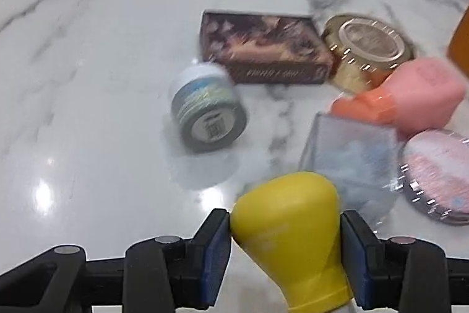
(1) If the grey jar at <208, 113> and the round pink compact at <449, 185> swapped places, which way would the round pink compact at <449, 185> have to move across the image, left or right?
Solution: left
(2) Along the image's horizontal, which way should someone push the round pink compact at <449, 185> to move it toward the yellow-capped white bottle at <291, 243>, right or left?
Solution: left
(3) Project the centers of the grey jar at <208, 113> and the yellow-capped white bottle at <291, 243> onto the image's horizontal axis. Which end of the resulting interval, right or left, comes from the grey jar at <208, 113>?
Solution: left
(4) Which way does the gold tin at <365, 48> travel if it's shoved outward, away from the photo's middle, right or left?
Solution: right
